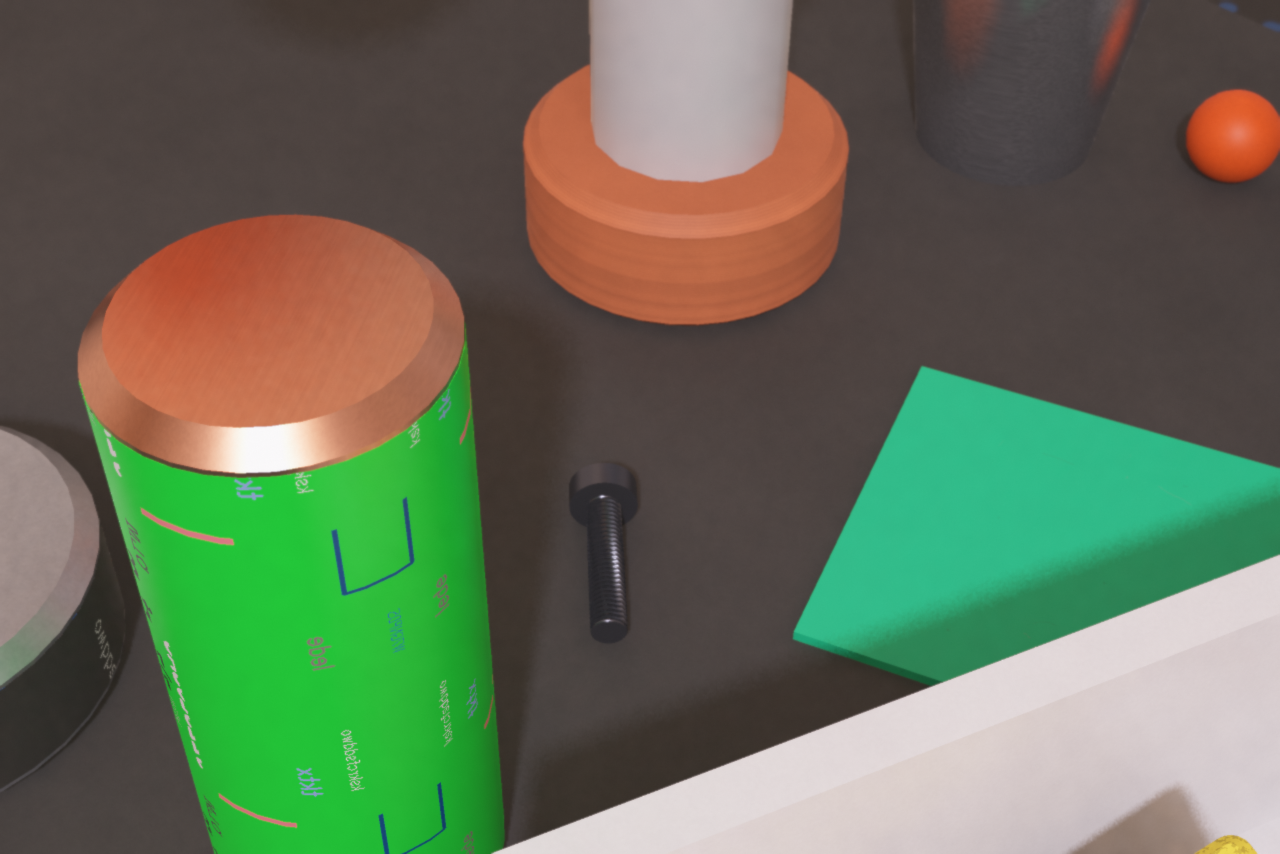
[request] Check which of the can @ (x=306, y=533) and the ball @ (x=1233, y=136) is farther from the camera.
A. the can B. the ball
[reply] B
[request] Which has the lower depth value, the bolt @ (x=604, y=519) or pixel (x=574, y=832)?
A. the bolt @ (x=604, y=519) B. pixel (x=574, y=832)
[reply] B
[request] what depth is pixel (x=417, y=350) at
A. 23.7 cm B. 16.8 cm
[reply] A
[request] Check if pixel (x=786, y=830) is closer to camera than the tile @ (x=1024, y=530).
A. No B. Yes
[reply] B
